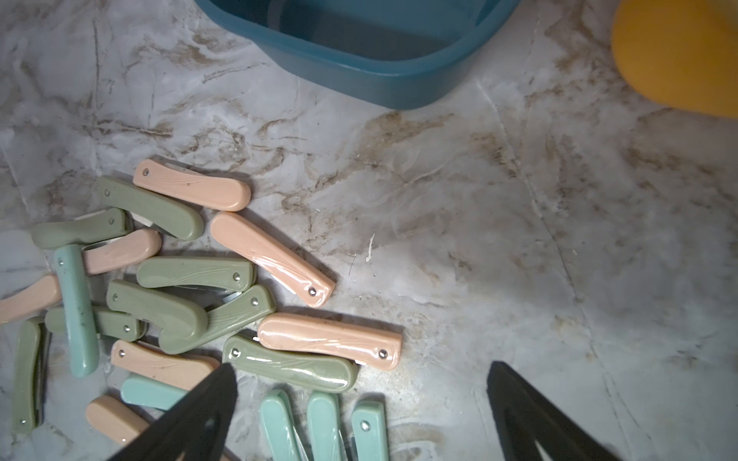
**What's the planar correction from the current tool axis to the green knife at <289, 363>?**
Left 5.1cm, then down 6.5cm

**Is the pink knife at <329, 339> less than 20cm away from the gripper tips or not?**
Yes

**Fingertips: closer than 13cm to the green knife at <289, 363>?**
Yes

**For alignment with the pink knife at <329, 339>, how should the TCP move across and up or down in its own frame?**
Left 2.3cm, then down 4.7cm

